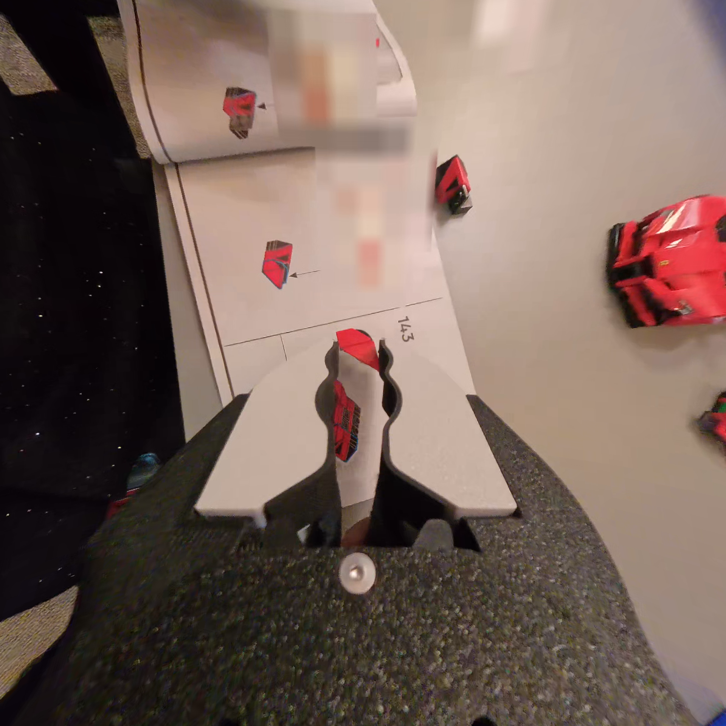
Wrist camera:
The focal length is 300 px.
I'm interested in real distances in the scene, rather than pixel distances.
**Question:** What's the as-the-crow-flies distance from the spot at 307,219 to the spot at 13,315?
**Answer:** 0.154 metres.

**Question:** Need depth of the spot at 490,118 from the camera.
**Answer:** 0.182 metres.

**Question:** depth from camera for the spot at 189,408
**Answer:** 0.143 metres.

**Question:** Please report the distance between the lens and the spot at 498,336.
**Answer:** 0.170 metres.

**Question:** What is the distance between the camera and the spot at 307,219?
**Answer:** 0.158 metres.

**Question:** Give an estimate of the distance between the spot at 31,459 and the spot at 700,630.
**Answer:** 0.377 metres.

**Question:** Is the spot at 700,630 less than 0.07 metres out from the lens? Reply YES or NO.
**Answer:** NO.

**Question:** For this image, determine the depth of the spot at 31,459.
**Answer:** 0.160 metres.

